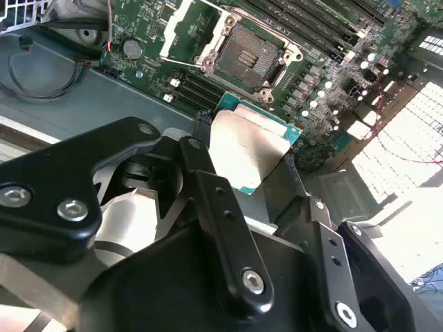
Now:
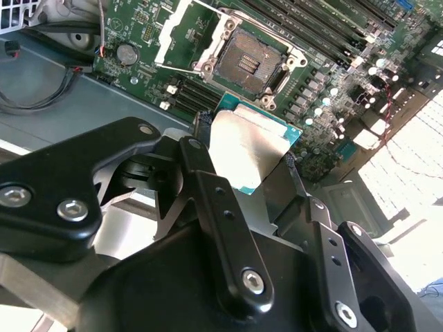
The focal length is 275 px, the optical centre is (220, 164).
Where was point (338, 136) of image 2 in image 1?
[333, 128]
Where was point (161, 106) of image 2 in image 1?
[165, 98]
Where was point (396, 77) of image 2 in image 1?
[387, 70]
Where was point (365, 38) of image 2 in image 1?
[356, 33]
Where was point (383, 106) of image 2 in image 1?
[374, 99]
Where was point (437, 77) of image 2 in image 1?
[425, 70]
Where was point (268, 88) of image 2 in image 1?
[266, 81]
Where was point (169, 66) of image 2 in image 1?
[172, 60]
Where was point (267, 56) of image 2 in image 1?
[265, 51]
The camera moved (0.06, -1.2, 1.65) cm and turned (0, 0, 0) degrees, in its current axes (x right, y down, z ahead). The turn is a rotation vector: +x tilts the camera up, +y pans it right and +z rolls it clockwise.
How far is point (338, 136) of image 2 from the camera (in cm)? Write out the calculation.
In image 1: (333, 128)
Lens distortion: small
Without the rotation = (333, 128) rotated by (0, 0, 0) degrees = (333, 128)
Disparity in y = 128 − 136 = -8 px, too small to triangulate
Estimated depth ≈ 31.7 cm
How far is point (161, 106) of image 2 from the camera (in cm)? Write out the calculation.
In image 1: (165, 98)
Lens distortion: small
Without the rotation = (165, 98) rotated by (0, 0, 0) degrees = (165, 98)
Disparity in y = 98 − 106 = -8 px, too small to triangulate
Estimated depth ≈ 29.1 cm
